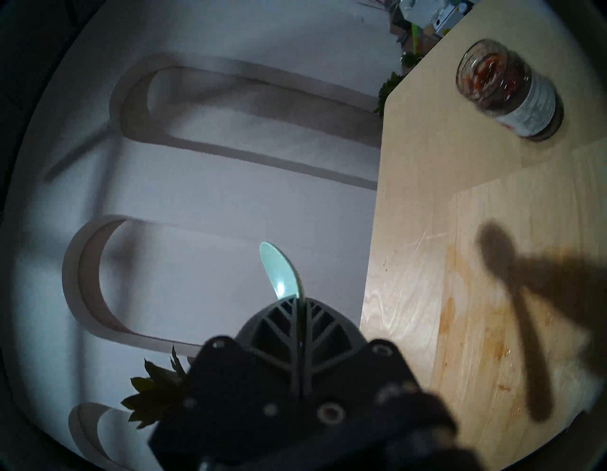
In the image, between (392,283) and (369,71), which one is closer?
(392,283)

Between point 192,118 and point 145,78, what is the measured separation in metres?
0.59

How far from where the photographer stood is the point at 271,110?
178.0 centimetres

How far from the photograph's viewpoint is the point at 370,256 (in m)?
0.42

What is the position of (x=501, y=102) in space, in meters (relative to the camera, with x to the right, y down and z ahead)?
(0.144, -0.096, 0.134)

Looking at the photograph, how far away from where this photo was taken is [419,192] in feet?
1.05

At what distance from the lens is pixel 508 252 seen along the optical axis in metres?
0.17

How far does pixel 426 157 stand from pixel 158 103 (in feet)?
6.73

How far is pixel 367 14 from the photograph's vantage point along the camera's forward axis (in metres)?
2.03

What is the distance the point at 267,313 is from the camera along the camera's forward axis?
3.91 inches

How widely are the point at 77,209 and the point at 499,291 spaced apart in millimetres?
1974

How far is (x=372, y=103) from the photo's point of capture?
72.20 inches

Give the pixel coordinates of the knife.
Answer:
(282, 274)

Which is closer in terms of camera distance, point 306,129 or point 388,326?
point 388,326

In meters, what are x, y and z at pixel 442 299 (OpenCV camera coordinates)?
(0.148, 0.066, 0.228)

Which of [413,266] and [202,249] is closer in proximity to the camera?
[413,266]

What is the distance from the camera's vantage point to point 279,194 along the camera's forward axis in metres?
1.54

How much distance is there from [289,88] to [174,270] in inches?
66.28
